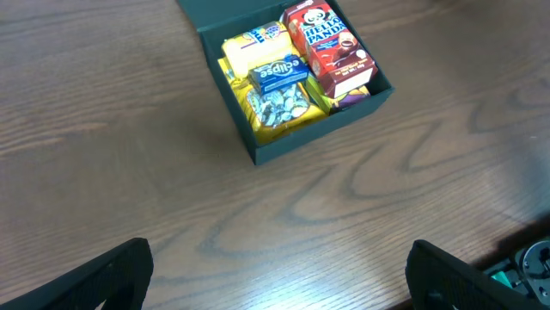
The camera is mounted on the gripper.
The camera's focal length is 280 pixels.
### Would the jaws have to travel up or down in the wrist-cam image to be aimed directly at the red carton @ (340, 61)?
Up

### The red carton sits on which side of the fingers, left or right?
Right

